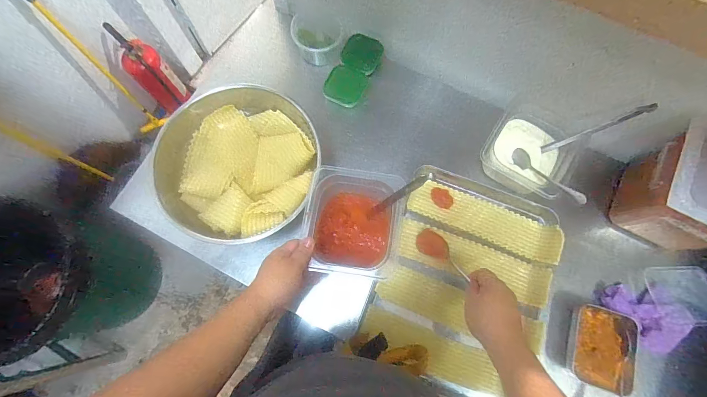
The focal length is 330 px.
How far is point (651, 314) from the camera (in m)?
0.593
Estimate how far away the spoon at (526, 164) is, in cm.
63.0
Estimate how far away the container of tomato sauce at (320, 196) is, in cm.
60.0
